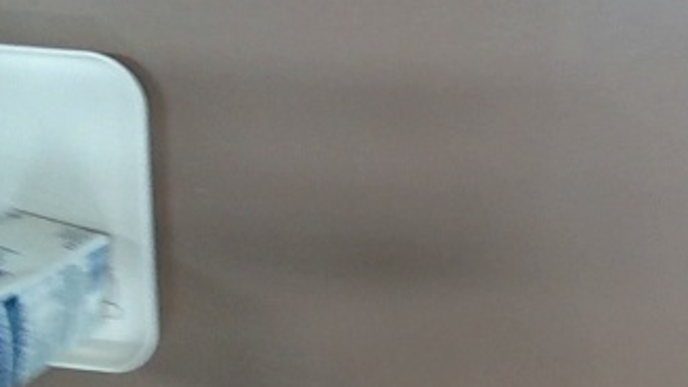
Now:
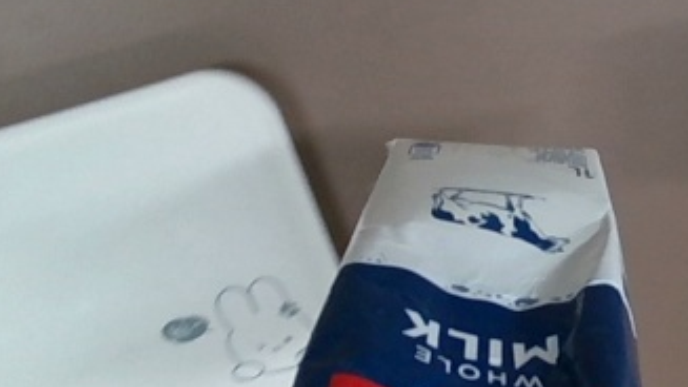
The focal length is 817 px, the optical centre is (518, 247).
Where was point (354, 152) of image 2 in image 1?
[195, 157]
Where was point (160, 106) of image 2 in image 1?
[59, 67]
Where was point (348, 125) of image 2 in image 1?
[197, 134]
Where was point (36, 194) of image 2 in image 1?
out of view
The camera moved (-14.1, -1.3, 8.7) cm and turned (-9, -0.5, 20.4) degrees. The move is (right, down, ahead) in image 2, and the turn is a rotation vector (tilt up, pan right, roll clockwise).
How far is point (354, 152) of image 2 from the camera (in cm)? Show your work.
Match in image 1: (195, 157)
Lens distortion: small
Corrected for the turn = (195, 157) rotated by (9, 0.5, -20.4) degrees = (163, 148)
Parallax in x = 163 - 354 = -191 px
Pixels from centre = 163 - 518 = -355 px
Depth = (focal length · move right - pixels from centre · move ahead) / parallax = (817 · (-14.1) - (-355) · 8.7) / (-191) = (-11519.7 - (-3088.5)) / (-191) = -8431.2 / (-191) = 44.1 cm
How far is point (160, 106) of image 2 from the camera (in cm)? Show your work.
Match in image 1: (59, 67)
Lens distortion: small
Corrected for the turn = (59, 67) rotated by (9, 0.5, -20.4) degrees = (-4, 110)
Parallax in x = -4 - 160 = -164 px
Pixels from centre = -4 - 518 = -522 px
Depth = (focal length · move right - pixels from centre · move ahead) / parallax = (817 · (-14.1) - (-522) · 8.7) / (-164) = (-11519.7 - (-4541.4)) / (-164) = -6978.3 / (-164) = 42.6 cm
